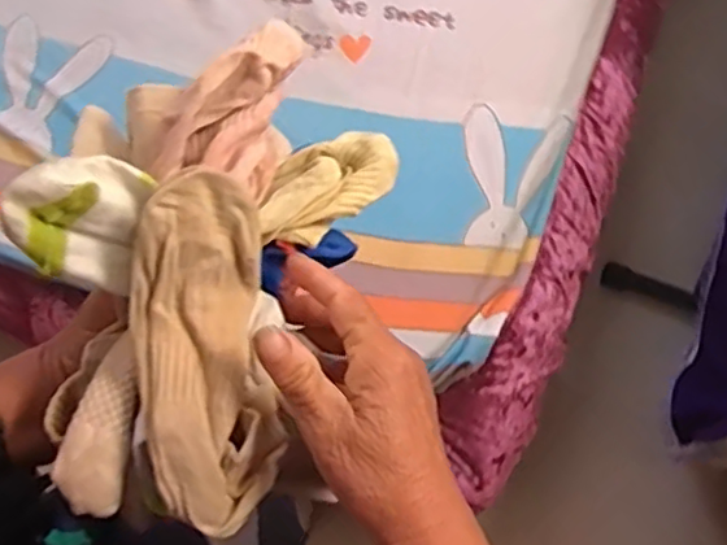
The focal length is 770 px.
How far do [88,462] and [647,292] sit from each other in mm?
973

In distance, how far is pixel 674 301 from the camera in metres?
1.12

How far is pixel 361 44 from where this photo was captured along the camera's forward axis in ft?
2.96

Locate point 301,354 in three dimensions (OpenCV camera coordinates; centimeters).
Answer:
(-2.6, 3.5, 32.3)

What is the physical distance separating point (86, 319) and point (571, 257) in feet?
2.13

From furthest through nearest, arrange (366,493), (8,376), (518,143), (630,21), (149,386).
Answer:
(630,21)
(518,143)
(8,376)
(149,386)
(366,493)

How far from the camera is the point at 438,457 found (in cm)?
32.2

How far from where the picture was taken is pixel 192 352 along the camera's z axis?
0.34m

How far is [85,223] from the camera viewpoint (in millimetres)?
336

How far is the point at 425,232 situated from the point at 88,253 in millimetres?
531

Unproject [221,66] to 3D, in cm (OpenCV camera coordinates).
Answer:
(-6.3, -9.2, 34.7)

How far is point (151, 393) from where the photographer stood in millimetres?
335

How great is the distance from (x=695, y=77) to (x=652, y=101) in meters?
0.10

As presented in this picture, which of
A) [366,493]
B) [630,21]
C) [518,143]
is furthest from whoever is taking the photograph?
[630,21]

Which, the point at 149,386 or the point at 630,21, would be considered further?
the point at 630,21

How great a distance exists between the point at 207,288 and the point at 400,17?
65.3 cm

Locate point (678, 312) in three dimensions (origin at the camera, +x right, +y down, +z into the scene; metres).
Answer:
(0.470, 0.059, 1.129)

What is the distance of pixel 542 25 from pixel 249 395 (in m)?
0.69

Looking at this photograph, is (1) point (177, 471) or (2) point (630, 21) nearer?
(1) point (177, 471)

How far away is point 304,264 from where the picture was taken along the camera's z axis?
1.175 feet

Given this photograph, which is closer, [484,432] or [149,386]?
[149,386]

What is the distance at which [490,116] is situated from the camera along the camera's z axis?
87.7cm

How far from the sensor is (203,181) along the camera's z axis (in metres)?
0.33
